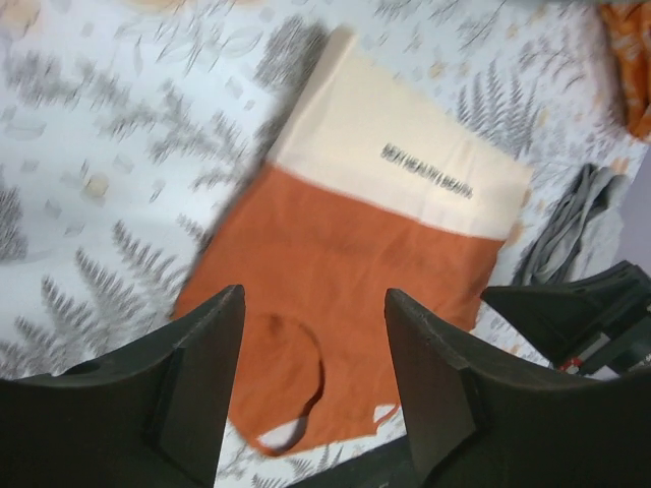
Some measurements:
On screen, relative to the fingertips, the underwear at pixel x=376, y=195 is higher.
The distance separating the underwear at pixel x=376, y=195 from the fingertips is 5.6 inches.
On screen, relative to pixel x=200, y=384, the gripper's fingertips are higher.
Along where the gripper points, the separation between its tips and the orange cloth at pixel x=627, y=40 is 12.1 inches.
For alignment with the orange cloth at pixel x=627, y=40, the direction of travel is right.
